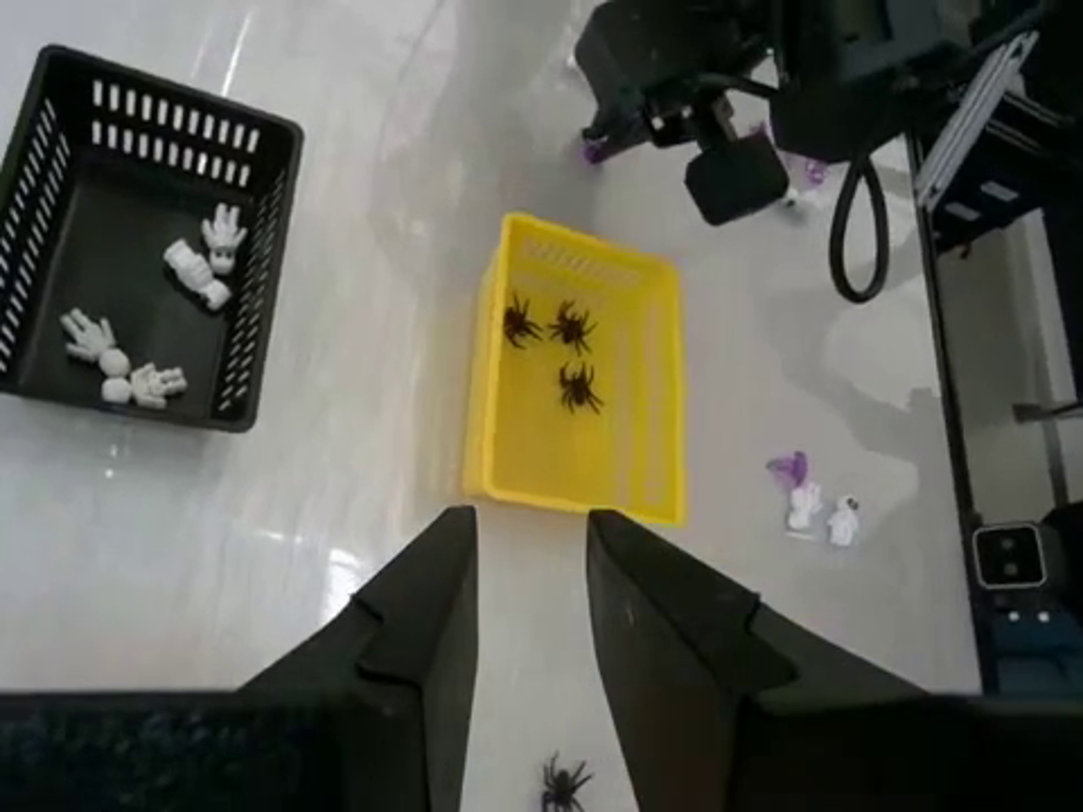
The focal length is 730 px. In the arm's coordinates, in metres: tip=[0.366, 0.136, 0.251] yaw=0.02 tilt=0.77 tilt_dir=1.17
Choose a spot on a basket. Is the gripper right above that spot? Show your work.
Basket: at (576, 461)
Where the gripper would land: (288, 630)
Error right in the picture ≈ 0.154 m
Error up in the picture ≈ 0.095 m
Picture right, in the arm's axes = (cos(yaw), sin(yaw)) = (cos(0.02), sin(0.02)) = (1.000, 0.020)
Picture up, in the arm's axes = (-sin(yaw), cos(yaw)) = (-0.020, 1.000)
Move = error right × picture right + error up × picture up = 0.154 × (1.000, 0.020) + 0.095 × (-0.020, 1.000) = (0.152, 0.098) m
Goal = tip + move = (0.366, 0.136) + (0.152, 0.098) = (0.518, 0.234) m
Length of the move = √(0.152² + 0.098²) = 0.181 m
Lined up (within 0.02 m)? 0.181 ≥ 0.02, so no
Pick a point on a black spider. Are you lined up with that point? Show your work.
Black spider: at (565, 781)
Where the gripper would land: (288, 630)
Error right in the picture ≈ 0.143 m
Error up in the picture ≈ -0.071 m
Picture right, in the arm's axes = (cos(yaw), sin(yaw)) = (cos(0.02), sin(0.02)) = (1.000, 0.020)
Picture up, in the arm's axes = (-sin(yaw), cos(yaw)) = (-0.020, 1.000)
Move = error right × picture right + error up × picture up = 0.143 × (1.000, 0.020) + (-0.071) × (-0.020, 1.000) = (0.144, -0.068) m
Goal = tip + move = (0.366, 0.136) + (0.144, -0.068) = (0.510, 0.068) m
Length of the move = √(0.144² + (-0.068)²) = 0.159 m
Lined up (within 0.02 m)? 0.159 ≥ 0.02, so no
